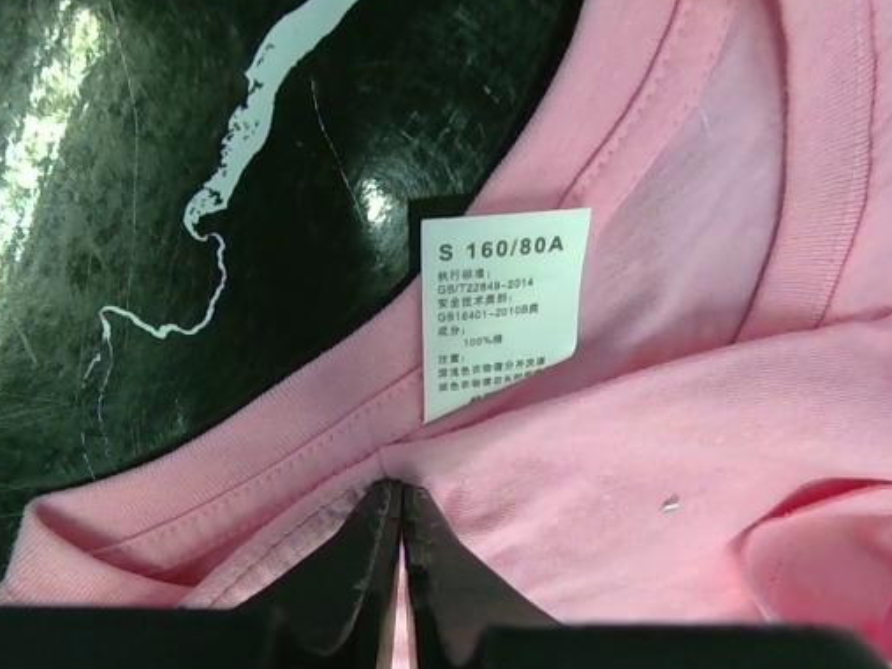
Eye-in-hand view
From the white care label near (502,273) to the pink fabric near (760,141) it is 0.055 metres.
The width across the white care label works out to 0.031 metres.
